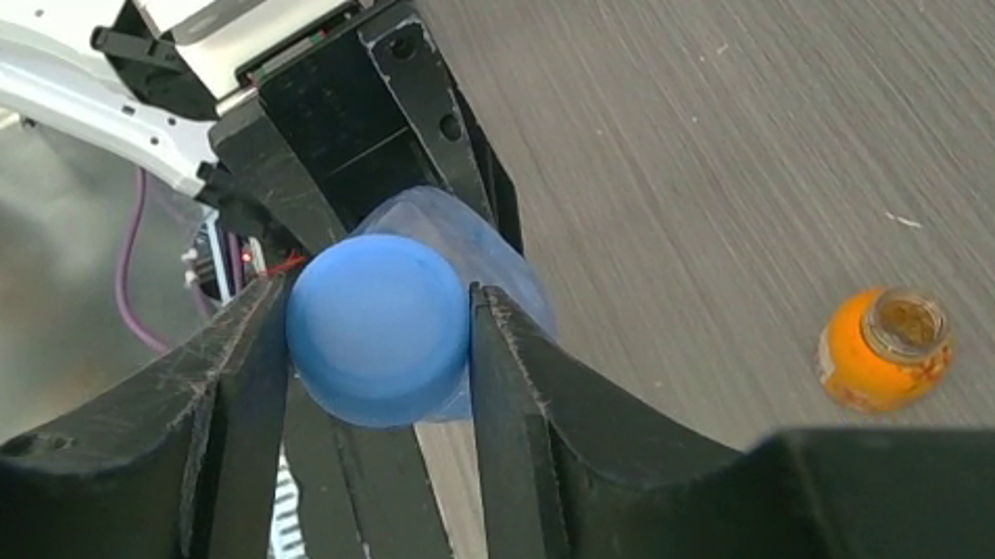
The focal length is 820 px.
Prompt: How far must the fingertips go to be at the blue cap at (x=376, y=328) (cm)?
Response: 1.4cm

